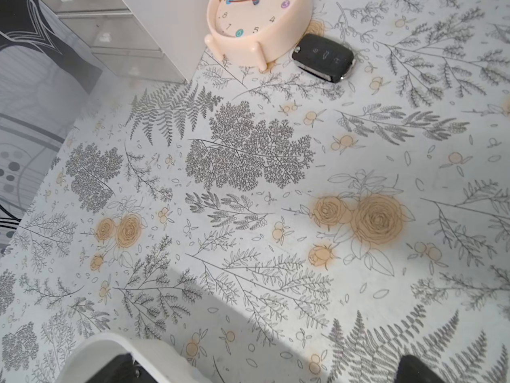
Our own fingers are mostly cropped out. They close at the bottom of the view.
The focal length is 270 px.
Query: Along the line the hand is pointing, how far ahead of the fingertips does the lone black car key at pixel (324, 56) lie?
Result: 0.254 m
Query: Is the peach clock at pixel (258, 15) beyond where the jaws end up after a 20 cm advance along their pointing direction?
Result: yes
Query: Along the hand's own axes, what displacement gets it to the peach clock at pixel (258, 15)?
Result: left: 0.009 m, up: 0.141 m and forward: 0.314 m
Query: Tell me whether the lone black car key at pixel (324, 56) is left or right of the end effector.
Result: right
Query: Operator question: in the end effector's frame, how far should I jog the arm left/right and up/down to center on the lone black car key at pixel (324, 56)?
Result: right: 0.059 m and up: 0.099 m
